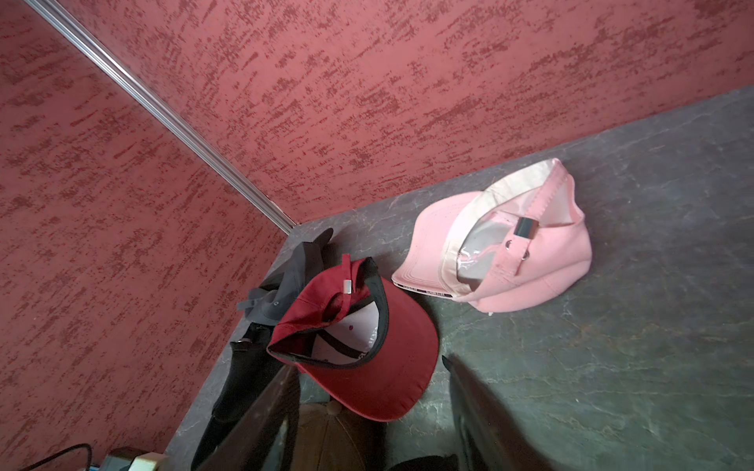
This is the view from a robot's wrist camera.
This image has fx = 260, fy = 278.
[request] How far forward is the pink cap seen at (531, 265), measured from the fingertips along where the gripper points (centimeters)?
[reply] 16.1
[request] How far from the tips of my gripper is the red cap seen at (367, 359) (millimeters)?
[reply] 291
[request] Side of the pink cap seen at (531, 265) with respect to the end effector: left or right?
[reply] right
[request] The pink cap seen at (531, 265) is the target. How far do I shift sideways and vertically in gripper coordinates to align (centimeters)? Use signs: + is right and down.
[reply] 15.8, 6.0
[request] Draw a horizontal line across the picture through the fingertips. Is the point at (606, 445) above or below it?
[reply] below
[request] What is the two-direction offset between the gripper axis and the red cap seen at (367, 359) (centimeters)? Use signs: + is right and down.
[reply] -0.9, 22.2
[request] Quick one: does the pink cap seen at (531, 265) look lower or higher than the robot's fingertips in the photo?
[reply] higher
